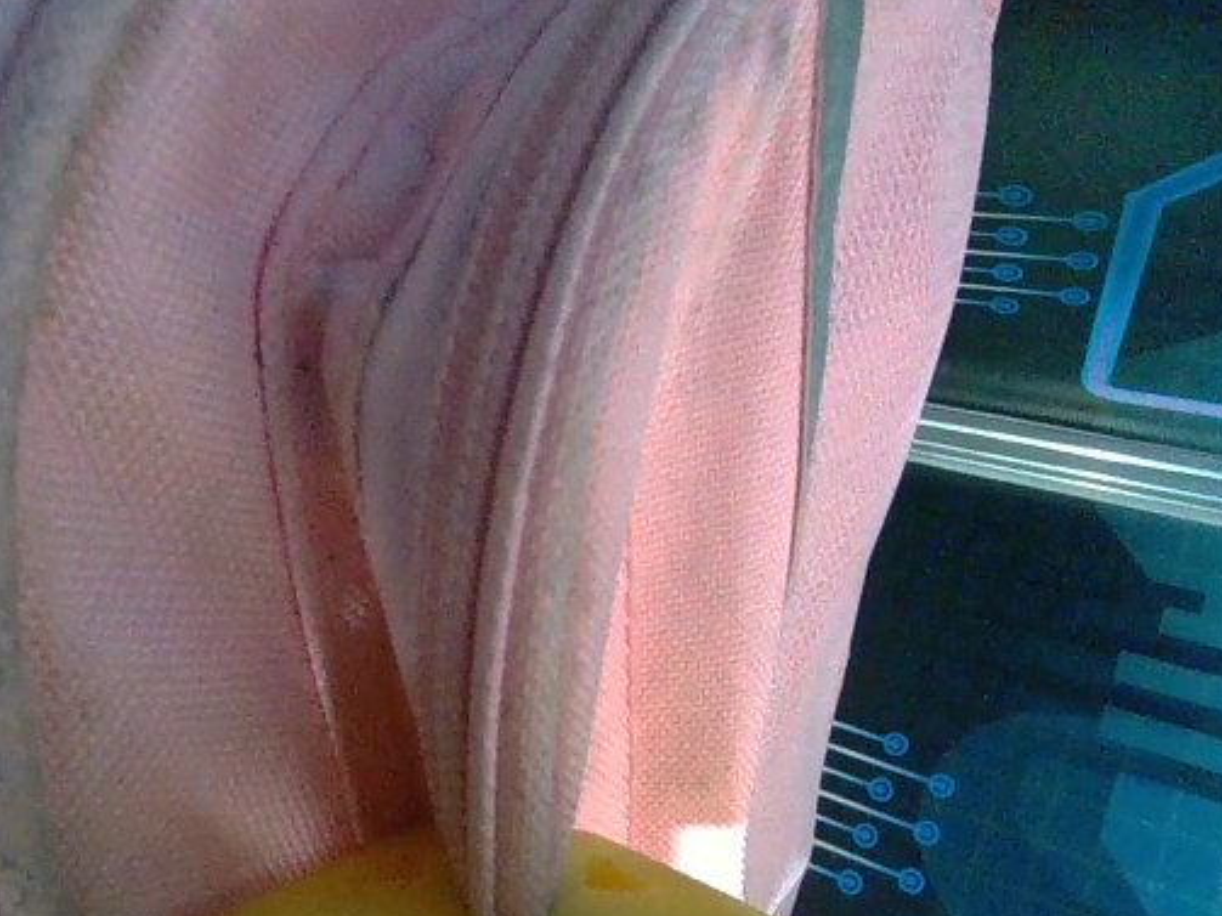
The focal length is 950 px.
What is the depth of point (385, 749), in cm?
8.1
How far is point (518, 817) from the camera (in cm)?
6.8
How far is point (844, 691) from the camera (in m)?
0.76
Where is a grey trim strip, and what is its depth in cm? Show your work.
Pixel: (1087, 465)
Edges: (1089, 498), (1101, 434)
Size in pixels = sqrt((1101 - 1089)**2 + (498 - 434)**2) = 65 px
Real size ~ 5.0 cm
Depth = focal length * real size / size in pixels = 950 * 5.0 / 65 = 73.1 cm
